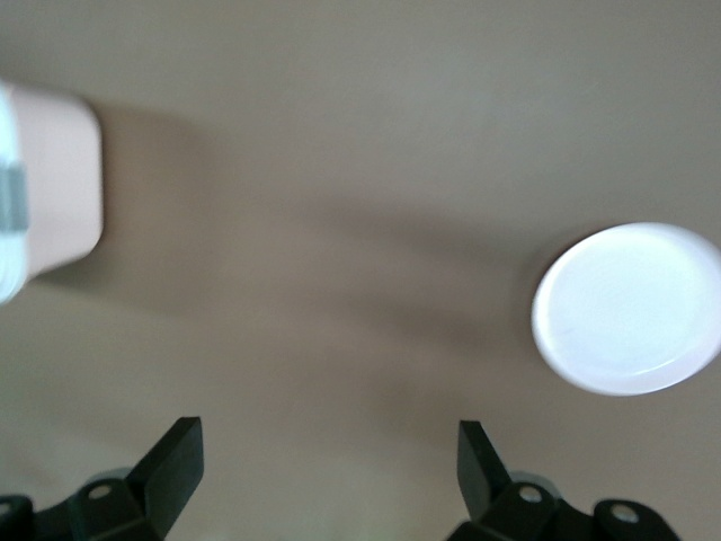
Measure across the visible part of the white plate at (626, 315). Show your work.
Actual size ≈ 18.7 cm
Edge pixels: (626, 224), (626, 395)
Size in the image = 395 − 224 = 171 px
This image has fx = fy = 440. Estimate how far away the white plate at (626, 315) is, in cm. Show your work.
Depth = focal length × actual size ÷ size in the image = 440 × 18.7 ÷ 171 = 48.1 cm
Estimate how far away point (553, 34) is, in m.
0.41
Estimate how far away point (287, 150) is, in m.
0.49
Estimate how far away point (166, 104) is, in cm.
50.7
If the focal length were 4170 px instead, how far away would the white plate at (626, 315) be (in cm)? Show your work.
Depth = focal length × actual size ÷ size in the image = 4170 × 18.7 ÷ 171 = 456.0 cm
